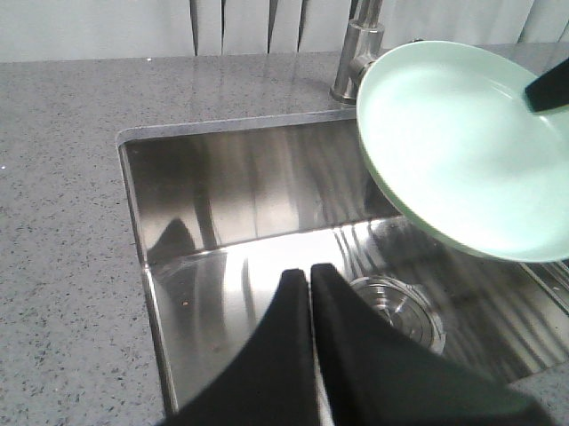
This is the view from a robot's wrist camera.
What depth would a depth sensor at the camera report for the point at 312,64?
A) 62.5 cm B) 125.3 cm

A

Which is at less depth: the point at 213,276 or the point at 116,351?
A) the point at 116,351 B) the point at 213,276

A

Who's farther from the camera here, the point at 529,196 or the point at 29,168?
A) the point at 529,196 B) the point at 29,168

B

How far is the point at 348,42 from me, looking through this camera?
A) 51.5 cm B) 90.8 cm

A

